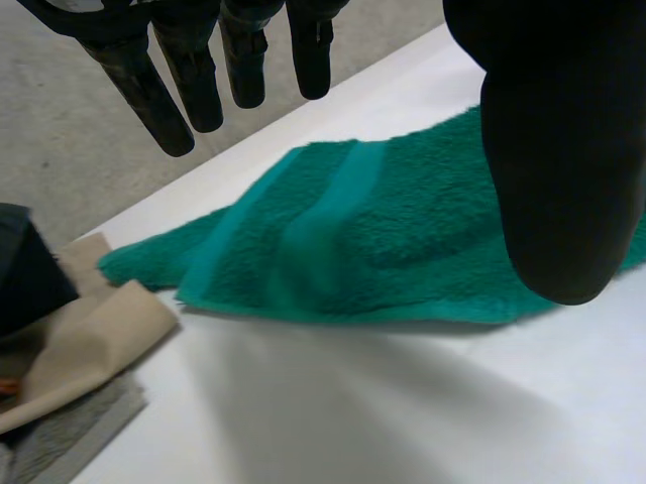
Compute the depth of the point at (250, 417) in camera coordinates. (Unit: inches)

6.7 in

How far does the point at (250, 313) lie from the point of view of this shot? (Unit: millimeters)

225 mm

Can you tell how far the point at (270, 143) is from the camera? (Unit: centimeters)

55.9 cm

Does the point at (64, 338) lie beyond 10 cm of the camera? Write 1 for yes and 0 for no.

1

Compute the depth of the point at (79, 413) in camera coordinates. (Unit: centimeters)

20.5 cm

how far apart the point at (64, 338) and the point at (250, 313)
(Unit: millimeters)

114 mm

